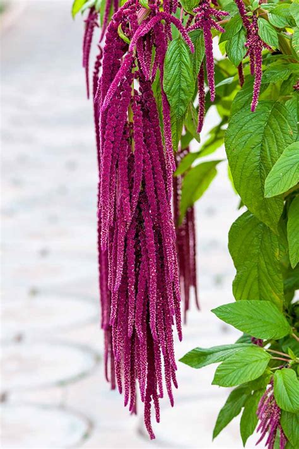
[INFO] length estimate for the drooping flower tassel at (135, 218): 40.9 centimeters
